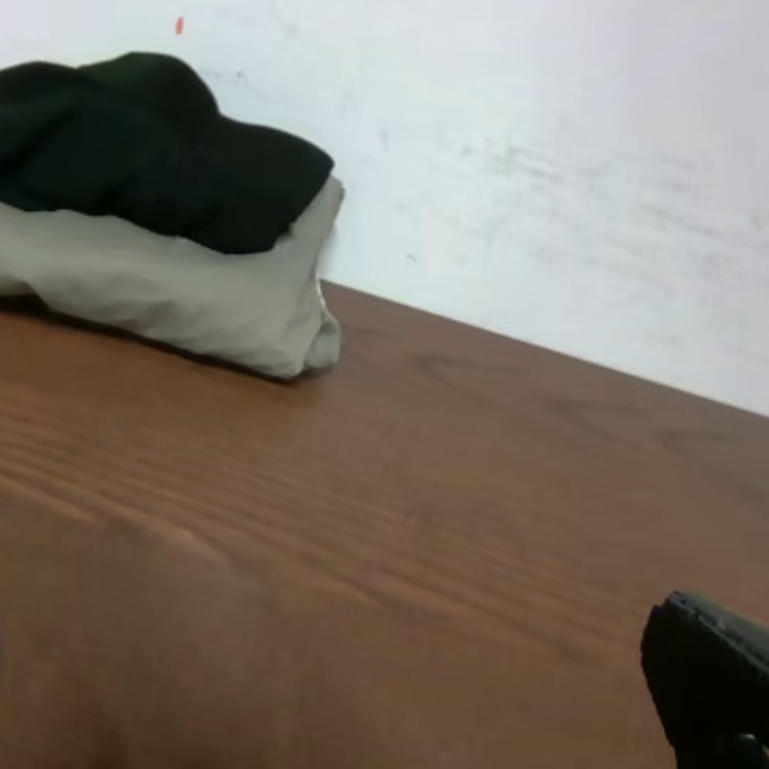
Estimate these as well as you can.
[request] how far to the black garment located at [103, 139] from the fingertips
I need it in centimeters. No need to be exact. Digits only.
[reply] 41
